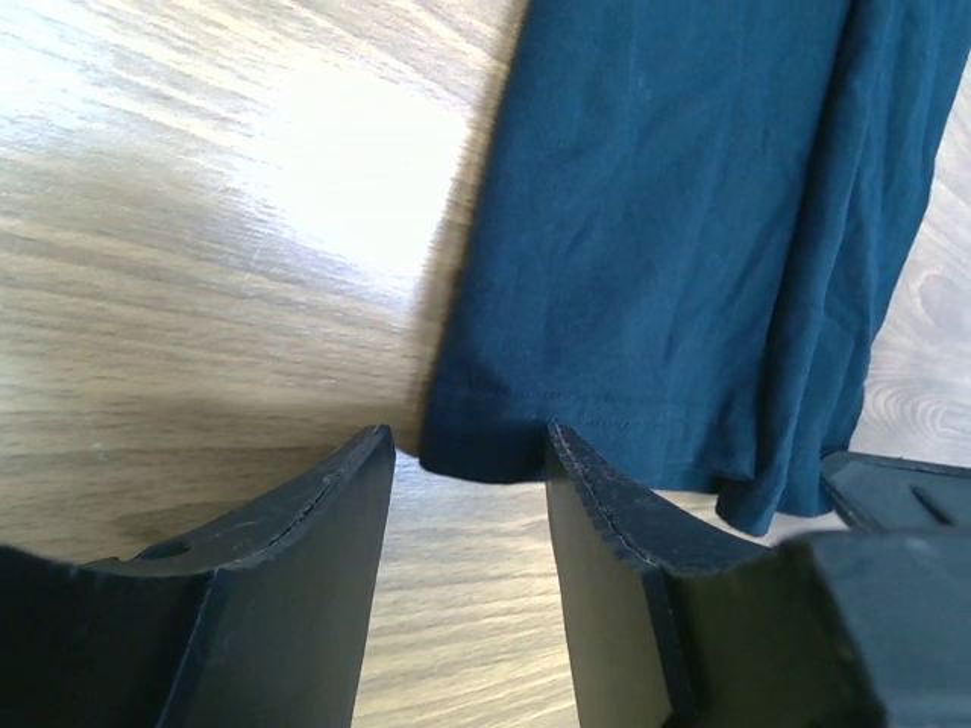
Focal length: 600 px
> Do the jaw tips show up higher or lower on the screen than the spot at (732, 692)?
higher
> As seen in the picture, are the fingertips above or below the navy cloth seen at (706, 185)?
below
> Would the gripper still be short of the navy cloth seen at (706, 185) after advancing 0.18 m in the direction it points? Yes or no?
no
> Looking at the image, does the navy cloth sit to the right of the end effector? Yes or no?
yes
